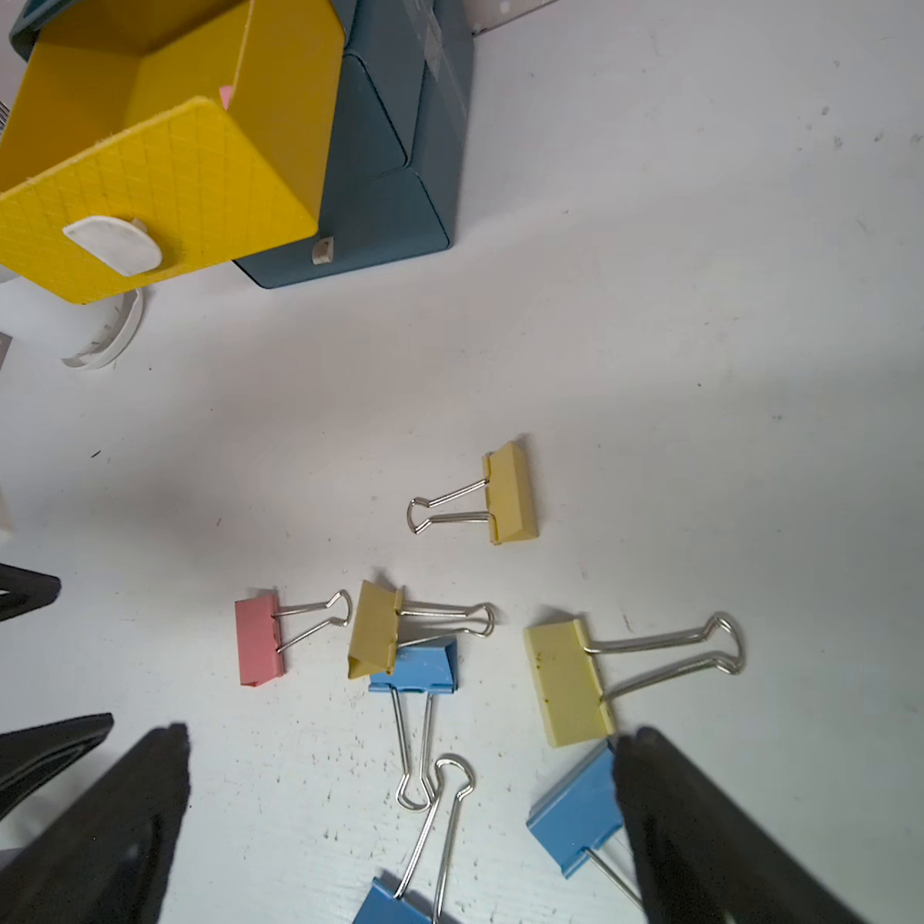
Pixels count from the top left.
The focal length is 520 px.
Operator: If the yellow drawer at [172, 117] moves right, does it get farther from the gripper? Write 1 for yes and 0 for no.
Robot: 0
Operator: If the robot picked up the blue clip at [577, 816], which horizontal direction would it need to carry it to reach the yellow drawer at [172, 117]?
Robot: left
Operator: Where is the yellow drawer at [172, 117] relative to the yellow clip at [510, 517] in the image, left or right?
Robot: left
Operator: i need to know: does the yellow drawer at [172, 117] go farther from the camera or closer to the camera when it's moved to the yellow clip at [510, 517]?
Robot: farther
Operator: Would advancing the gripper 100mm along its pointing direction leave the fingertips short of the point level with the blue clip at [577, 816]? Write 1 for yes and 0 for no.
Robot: 0
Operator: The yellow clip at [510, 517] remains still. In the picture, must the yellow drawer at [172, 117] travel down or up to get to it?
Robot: down
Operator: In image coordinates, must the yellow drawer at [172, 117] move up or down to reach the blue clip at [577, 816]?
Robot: down
